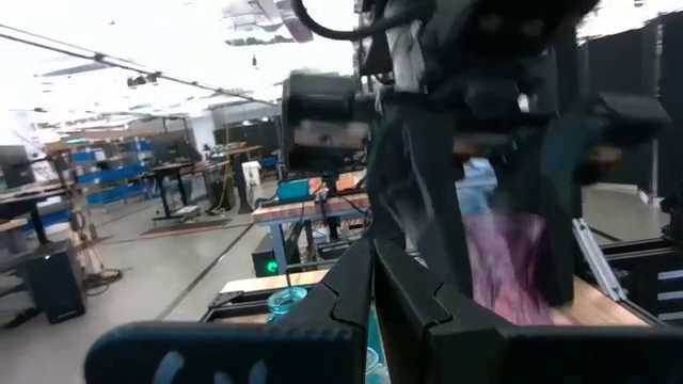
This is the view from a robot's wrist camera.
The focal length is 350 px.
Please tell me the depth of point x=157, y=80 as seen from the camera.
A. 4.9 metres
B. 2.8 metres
A
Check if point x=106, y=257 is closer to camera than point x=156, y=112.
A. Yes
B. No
A
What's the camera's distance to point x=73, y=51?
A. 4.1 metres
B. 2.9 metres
A
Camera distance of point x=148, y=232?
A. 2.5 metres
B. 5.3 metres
B
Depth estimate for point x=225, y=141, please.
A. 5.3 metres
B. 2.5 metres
A
